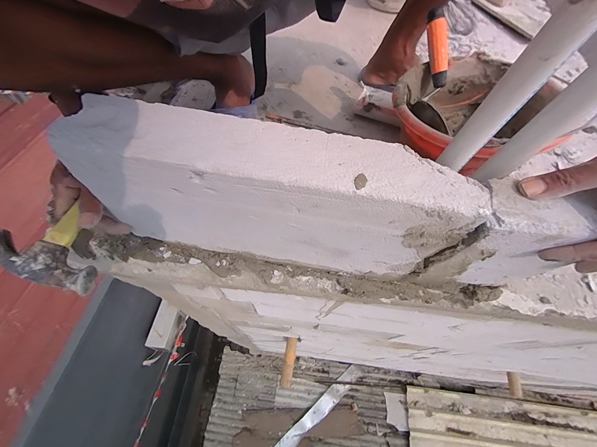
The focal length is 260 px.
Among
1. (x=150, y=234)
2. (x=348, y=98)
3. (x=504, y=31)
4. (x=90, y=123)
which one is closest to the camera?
(x=90, y=123)

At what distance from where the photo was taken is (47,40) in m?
0.216

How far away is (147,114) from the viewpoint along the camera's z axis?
10.17 inches

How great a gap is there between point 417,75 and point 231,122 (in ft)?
1.190

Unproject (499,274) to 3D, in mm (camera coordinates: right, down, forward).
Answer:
(273, 70, 348)

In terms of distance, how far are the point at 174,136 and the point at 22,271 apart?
218mm

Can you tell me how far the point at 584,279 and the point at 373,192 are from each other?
19.07 inches

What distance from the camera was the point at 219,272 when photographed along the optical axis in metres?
0.393

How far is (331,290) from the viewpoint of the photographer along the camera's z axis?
415mm

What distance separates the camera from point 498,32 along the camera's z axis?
33.81 inches

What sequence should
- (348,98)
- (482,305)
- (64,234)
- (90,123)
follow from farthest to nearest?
(348,98) → (482,305) → (64,234) → (90,123)

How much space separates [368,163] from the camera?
25.0 centimetres

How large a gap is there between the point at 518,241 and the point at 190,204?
343 millimetres

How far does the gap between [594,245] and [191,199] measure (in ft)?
1.299

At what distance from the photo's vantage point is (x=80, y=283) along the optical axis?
0.276 metres

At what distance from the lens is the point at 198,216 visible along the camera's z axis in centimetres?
31.3

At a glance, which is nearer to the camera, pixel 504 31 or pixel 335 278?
pixel 335 278

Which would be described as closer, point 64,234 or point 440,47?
point 64,234

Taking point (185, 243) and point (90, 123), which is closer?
point (90, 123)

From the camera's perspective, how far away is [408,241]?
288 mm

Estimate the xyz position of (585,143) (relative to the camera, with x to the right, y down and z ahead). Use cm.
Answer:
(67.1, -18.8, 60.1)

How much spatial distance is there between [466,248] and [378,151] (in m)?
0.143

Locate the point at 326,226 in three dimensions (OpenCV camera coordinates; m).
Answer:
(0.032, 0.003, 0.286)
